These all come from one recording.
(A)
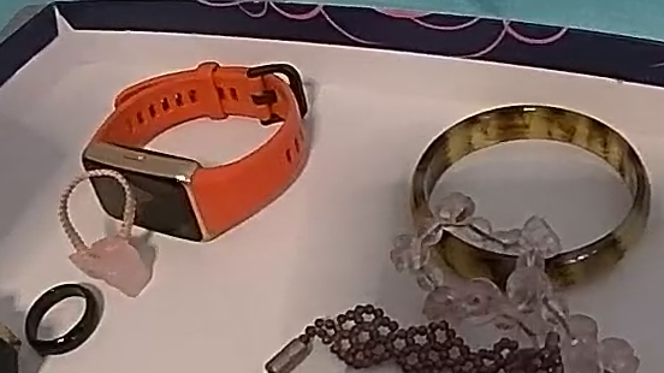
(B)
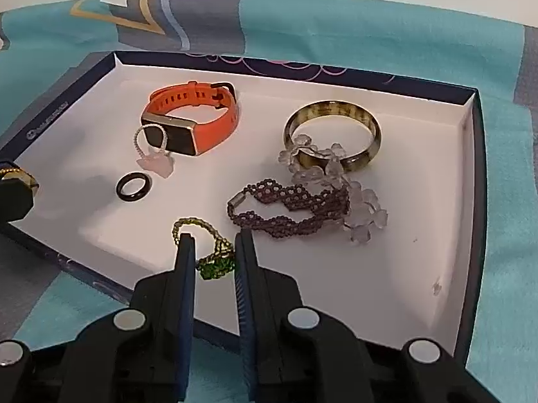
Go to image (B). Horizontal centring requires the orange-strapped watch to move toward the right.
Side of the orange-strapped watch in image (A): left.
